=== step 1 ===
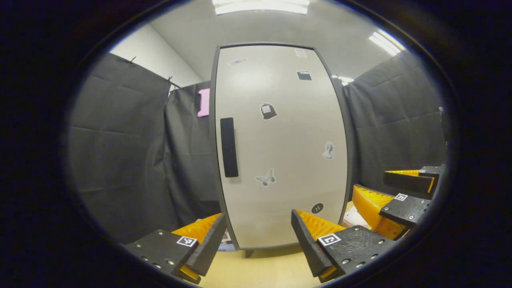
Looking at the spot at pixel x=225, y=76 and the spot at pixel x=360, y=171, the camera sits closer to the spot at pixel x=225, y=76.
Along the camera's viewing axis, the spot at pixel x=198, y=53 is 156 centimetres out.
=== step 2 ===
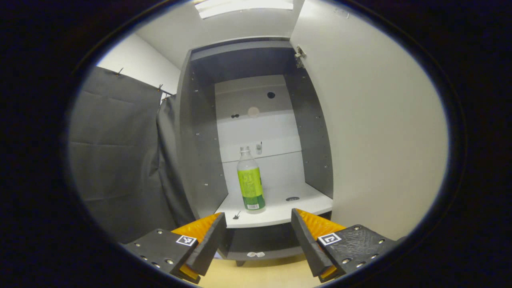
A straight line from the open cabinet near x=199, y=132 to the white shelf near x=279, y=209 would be 37 centimetres long.
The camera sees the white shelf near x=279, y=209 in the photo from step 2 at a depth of 34 centimetres.
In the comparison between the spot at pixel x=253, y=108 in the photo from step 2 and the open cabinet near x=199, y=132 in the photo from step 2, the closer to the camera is the open cabinet near x=199, y=132 in the photo from step 2.
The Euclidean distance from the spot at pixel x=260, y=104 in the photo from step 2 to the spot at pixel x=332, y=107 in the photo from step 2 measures 39 centimetres.
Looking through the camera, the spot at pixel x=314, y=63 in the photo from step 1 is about 33 centimetres away.
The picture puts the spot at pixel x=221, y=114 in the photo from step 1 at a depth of 31 centimetres.
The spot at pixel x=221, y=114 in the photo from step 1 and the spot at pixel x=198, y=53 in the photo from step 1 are 235 centimetres apart.
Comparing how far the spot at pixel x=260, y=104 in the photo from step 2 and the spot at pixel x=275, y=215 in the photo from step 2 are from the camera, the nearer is the spot at pixel x=275, y=215 in the photo from step 2.
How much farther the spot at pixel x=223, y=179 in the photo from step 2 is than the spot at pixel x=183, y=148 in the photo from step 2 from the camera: 27 centimetres.
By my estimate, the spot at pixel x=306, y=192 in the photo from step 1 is 31 centimetres from the camera.
